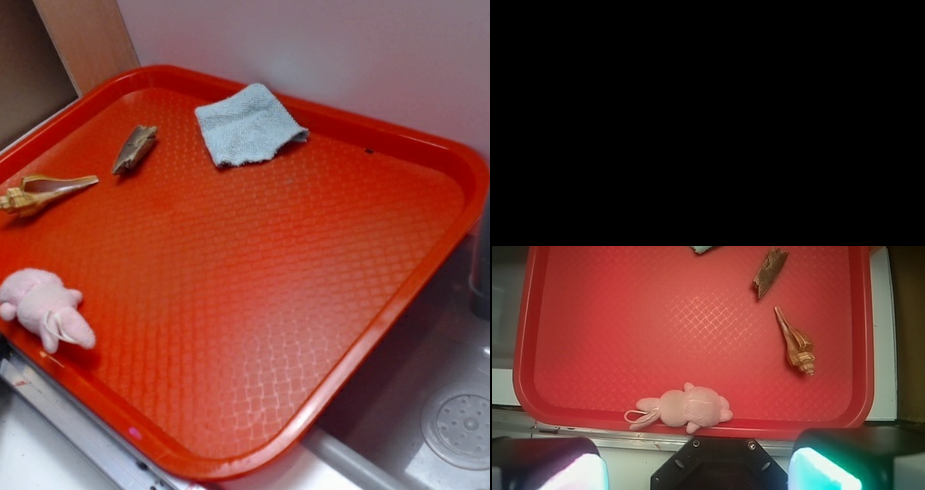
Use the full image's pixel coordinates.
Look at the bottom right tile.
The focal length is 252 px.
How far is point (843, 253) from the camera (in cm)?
29.6
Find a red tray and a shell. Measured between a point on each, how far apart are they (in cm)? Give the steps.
Red tray: at (611, 309), depth ≈ 30.0 cm
Shell: at (796, 342), depth ≈ 26.9 cm
Offset in the image plane ≈ 21.4 cm
Depth offset = 30.0 − 26.9 = 3.1 cm
Distance = √(offset in the image plane² + depth offset²) = √(21.4² + 3.1²) = 21.6 cm
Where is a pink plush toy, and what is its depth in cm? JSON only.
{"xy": [685, 406], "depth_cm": 25.1}
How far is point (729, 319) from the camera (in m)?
0.293
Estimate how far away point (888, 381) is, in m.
0.283
